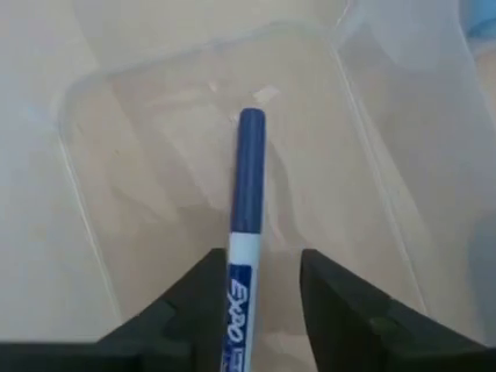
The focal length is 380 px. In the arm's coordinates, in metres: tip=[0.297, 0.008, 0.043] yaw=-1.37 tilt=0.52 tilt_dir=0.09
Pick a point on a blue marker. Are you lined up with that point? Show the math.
Blue marker: at (244, 251)
Where the gripper would land: (253, 273)
Offset right in the image: about -0.004 m
Offset up in the image: about 0.008 m
Image right, in the arm's axes = (cos(yaw), sin(yaw)) = (cos(-1.37), sin(-1.37)) = (0.199, -0.980)
Image up, in the arm's axes = (-sin(yaw), cos(yaw)) = (0.980, 0.199)
Move = offset right * image right + offset up * image up = -0.004 * (0.199, -0.980) + 0.008 * (0.980, 0.199) = (0.007, 0.006) m
Goal = tip + move = (0.297, 0.008) + (0.007, 0.006) = (0.304, 0.014) m
Distance to move = sqrt(0.007^2 + 0.006^2) = 0.009 m
Lined up (within 0.02 m)? 0.009 < 0.02, so yes
